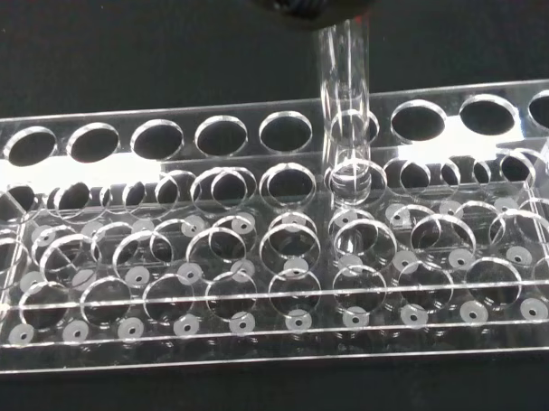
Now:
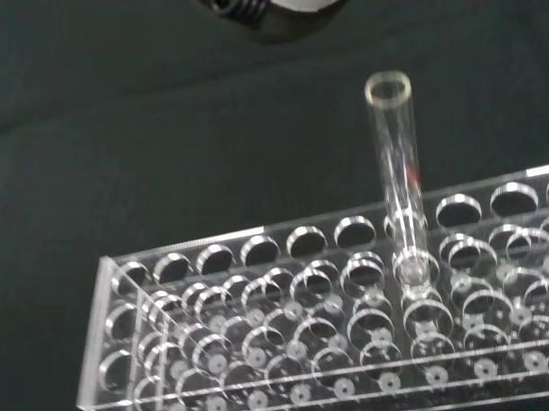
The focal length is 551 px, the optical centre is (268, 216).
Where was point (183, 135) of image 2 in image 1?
[44, 20]
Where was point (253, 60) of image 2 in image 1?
out of view
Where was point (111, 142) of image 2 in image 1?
out of view
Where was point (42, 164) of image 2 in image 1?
out of view
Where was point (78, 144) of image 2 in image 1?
out of view
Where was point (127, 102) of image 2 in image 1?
out of view
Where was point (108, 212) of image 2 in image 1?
out of view
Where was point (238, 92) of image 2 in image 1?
out of view
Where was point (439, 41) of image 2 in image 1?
out of view
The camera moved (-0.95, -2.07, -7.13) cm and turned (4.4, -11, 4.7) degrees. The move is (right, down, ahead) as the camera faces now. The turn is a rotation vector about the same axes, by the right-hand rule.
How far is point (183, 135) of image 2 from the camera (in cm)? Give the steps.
In image 1: (44, 20)
Lens distortion: small
With the camera's turn undone = (44, 20) rotated by (-4.4, 11, -4.7) degrees = (151, 89)
Disparity in y = 89 - 135 = -46 px
Pixels from centre = 89 - 216 = -127 px
Depth = (focal length × move down - pixels from centre × move ahead) / disparity = (551 × (-2.07) - (-127) × (-7.13)) / (-46) = (-1140.57 - 905.51) / (-46) = -2046.08 / (-46) = 44.5 cm
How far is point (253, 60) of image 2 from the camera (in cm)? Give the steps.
In image 1: out of view, so can't triangulate
Estimated depth ≈ 48.2 cm
